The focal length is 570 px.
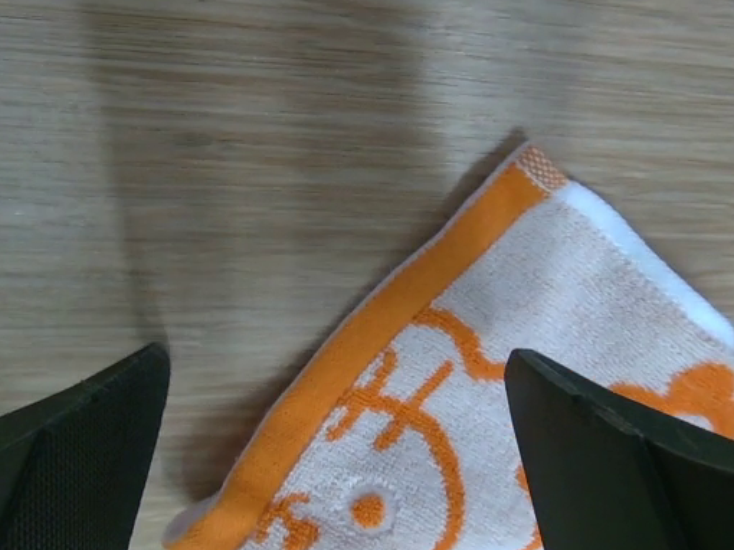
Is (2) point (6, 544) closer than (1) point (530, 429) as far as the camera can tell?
Yes

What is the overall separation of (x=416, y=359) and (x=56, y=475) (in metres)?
0.098

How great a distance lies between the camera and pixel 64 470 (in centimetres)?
9.2

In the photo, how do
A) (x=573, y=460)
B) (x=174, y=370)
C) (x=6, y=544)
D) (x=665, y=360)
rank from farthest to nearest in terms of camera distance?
(x=665, y=360)
(x=174, y=370)
(x=573, y=460)
(x=6, y=544)

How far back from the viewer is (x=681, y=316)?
0.172m

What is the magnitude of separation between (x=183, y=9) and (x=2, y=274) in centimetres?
7.4

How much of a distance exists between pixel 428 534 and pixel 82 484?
118 mm

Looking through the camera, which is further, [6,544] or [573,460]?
[573,460]

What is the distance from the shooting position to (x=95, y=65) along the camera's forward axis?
11.0 cm

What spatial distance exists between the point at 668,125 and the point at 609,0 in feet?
0.120

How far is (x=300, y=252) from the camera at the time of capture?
14.1 centimetres

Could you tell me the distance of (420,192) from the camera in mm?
138

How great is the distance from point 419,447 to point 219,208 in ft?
0.314

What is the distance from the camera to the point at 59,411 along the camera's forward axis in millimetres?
96

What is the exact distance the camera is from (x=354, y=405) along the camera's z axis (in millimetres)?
163

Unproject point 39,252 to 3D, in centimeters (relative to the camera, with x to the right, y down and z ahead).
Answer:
(-7.6, -0.5, 12.8)

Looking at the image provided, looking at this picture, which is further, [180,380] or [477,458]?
[477,458]

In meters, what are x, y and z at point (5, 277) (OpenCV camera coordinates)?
(-0.085, 0.000, 0.130)

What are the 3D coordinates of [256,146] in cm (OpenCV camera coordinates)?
(-2.4, -2.8, 12.5)

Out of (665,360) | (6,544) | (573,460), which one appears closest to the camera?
(6,544)

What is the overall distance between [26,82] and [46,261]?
0.134ft

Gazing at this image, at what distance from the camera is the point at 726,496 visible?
67mm

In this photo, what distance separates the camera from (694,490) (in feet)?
0.238
